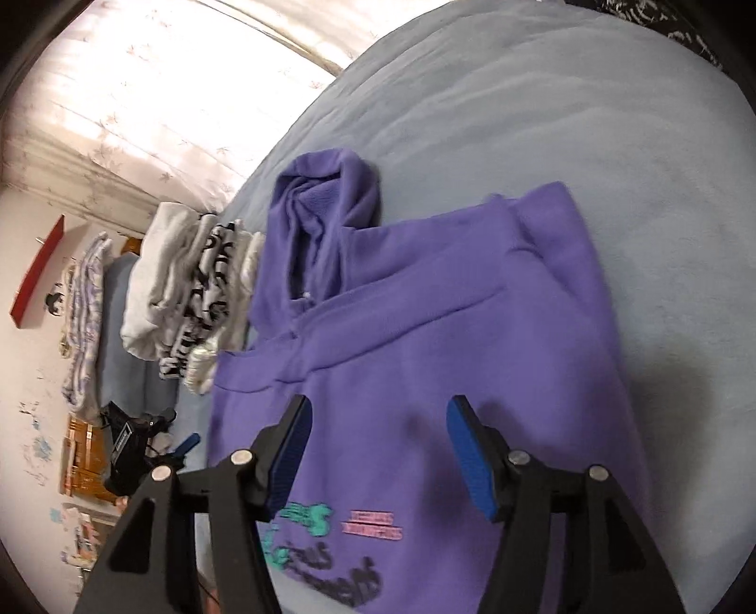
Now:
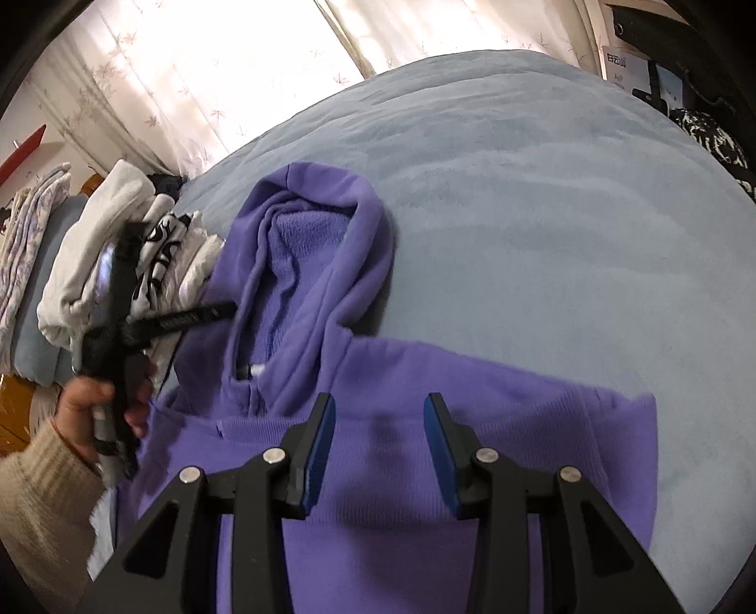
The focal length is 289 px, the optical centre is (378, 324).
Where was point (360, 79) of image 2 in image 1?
[332, 78]
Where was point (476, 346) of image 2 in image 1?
[438, 212]
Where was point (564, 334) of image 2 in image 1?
[493, 180]
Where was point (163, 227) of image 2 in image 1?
[216, 235]
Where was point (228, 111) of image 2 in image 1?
[231, 144]
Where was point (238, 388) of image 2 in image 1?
[295, 303]
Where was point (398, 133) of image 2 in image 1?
[369, 110]
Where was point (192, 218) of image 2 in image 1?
[236, 224]
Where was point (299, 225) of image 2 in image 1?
[315, 194]
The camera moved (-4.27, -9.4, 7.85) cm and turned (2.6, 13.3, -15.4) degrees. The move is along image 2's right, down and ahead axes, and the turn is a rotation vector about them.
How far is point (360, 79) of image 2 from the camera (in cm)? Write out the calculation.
Match in image 1: (332, 78)
Lens distortion: too large to triangulate
Depth: about 75.7 cm
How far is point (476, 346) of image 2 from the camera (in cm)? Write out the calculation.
Match in image 1: (438, 212)
Lens distortion: too large to triangulate
Depth: about 17.8 cm
